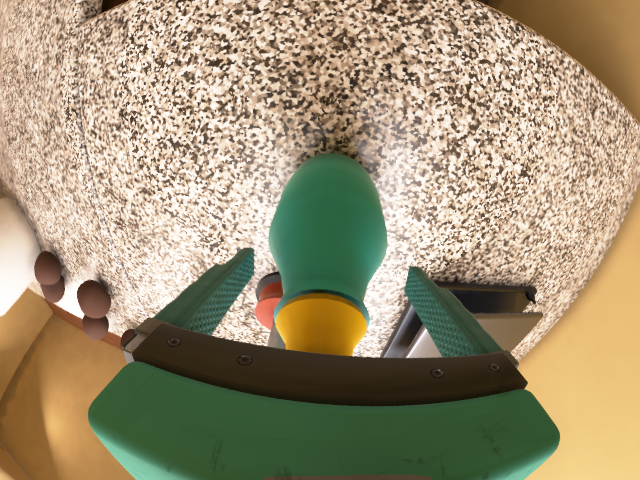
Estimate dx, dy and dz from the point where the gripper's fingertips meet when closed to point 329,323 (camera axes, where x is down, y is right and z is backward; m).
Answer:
(0.018, -0.004, 0.079)

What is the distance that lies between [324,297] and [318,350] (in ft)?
0.09

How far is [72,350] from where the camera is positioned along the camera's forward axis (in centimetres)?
258.6

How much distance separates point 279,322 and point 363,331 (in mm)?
49

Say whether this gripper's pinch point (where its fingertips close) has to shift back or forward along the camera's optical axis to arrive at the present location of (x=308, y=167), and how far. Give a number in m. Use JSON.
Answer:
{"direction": "forward", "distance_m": 0.034}

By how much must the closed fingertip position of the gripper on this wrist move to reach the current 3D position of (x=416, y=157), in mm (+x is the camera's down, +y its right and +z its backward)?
(-122, 103, -65)

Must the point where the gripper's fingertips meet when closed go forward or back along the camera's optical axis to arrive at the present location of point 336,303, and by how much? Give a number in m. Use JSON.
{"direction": "back", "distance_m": 0.075}

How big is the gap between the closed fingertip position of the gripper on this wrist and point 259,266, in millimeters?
206

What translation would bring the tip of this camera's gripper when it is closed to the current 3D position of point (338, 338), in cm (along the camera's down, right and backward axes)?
(2.5, 0.0, 8.3)

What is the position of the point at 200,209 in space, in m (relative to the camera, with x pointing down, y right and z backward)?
(-0.043, -0.170, -0.332)

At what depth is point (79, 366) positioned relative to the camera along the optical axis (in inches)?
95.56

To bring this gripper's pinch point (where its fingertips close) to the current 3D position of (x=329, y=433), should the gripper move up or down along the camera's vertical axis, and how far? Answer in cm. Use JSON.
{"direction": "down", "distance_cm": 1.7}

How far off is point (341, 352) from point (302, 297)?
0.120 feet

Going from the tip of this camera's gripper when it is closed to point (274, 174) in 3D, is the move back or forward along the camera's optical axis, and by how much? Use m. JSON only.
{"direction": "forward", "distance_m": 0.091}

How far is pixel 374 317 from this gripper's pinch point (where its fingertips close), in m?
0.27

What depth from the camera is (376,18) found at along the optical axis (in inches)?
7.33

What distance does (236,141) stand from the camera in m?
0.28

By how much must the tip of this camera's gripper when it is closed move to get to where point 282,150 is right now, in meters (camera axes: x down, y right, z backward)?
(-0.129, -0.053, -0.073)

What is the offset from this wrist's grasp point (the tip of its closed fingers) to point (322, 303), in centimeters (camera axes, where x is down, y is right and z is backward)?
(0.8, -0.8, 7.6)

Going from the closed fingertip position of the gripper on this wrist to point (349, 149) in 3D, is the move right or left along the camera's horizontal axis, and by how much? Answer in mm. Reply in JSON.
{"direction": "right", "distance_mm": 24}
